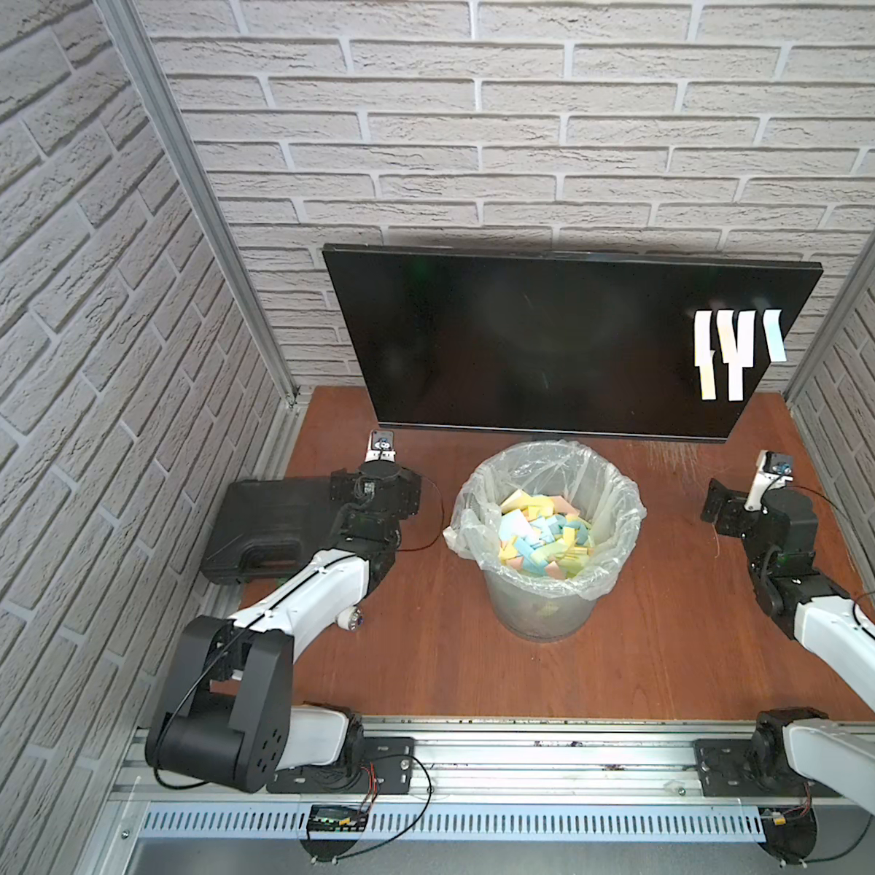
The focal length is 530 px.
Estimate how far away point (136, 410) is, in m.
0.757
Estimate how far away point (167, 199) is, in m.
0.829
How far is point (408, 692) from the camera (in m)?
0.829
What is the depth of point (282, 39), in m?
0.734
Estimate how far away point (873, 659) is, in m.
0.509
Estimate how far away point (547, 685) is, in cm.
83.2
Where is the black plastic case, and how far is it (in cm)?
(261, 522), 93.2 cm
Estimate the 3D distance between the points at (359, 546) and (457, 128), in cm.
65.0
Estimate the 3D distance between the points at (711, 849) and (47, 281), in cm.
108.1
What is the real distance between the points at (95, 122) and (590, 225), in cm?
73.0
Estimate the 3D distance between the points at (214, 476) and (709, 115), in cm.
103.6
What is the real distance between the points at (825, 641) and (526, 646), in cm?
44.6
